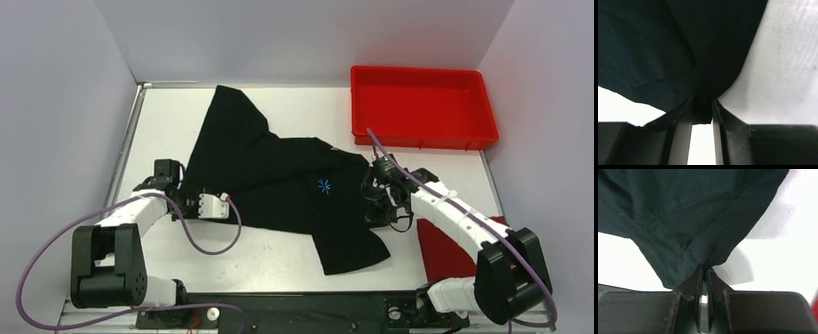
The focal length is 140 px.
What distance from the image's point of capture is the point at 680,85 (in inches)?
5.89

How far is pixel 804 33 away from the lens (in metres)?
0.089

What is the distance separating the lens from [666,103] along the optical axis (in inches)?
7.09

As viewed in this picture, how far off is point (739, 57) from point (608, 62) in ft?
0.555

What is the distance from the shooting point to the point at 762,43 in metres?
0.102

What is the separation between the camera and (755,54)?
0.108m

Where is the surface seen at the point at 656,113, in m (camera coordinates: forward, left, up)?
(0.212, 0.080, -0.046)

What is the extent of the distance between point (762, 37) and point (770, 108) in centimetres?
7.0

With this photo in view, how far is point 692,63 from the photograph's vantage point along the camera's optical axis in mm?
129

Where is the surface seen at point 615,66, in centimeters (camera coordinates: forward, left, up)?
(17.6, 12.1, 2.3)

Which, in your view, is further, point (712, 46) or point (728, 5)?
point (712, 46)

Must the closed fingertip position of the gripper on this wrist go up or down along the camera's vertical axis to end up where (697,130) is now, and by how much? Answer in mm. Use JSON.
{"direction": "down", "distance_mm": 52}

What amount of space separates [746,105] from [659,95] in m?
0.109

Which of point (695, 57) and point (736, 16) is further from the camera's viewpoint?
point (695, 57)

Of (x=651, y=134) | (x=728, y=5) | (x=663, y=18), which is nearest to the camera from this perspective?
(x=651, y=134)

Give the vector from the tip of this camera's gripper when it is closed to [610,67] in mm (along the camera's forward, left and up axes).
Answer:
(32, 126, 40)

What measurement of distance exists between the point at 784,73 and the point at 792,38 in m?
0.028

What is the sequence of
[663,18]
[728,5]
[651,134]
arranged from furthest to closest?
1. [663,18]
2. [728,5]
3. [651,134]

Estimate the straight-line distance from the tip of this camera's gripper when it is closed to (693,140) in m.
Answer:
0.104

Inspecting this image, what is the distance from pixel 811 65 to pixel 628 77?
0.653 ft

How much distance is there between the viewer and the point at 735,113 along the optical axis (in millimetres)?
152

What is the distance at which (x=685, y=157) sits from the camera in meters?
0.099

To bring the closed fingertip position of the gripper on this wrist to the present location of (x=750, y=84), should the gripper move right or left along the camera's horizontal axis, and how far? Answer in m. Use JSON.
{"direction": "right", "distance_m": 0.045}

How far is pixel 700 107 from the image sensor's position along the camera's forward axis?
0.157 m

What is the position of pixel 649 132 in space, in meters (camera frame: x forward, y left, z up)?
(0.042, 0.018, -0.015)

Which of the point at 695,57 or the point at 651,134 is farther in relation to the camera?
the point at 695,57

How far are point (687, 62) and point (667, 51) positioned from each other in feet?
0.074
